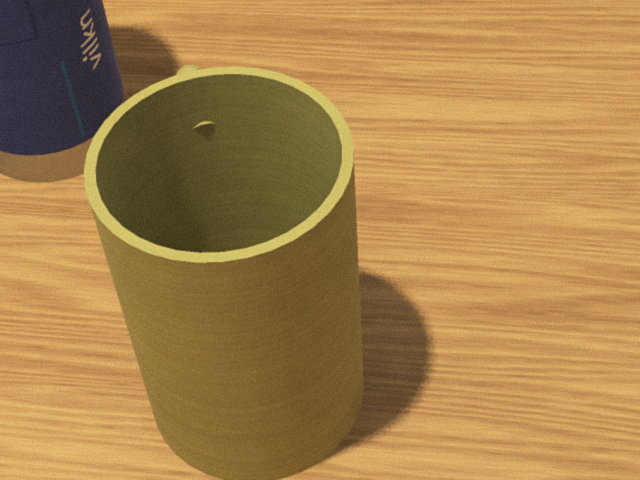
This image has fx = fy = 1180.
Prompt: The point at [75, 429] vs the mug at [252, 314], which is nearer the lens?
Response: The mug at [252, 314]

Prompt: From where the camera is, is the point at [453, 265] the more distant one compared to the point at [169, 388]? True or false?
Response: True

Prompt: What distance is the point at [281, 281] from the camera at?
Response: 29.3 cm

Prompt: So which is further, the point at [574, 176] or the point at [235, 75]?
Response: The point at [574, 176]

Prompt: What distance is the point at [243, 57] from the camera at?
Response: 49.2 cm

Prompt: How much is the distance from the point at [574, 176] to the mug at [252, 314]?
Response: 18.5 cm

